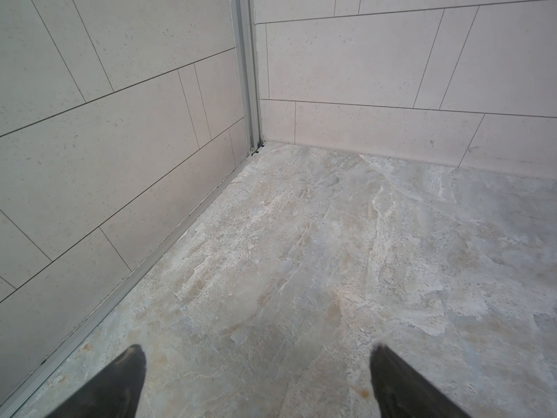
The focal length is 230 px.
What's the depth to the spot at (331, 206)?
36.0 centimetres.
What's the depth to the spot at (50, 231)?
23.4 centimetres.
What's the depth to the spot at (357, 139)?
49.6 centimetres.
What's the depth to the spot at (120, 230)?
30.9 centimetres.
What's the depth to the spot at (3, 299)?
20.4 centimetres.
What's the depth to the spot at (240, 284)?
26.4 centimetres.
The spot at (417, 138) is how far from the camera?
45.5 centimetres.
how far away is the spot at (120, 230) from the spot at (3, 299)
13.0 centimetres.
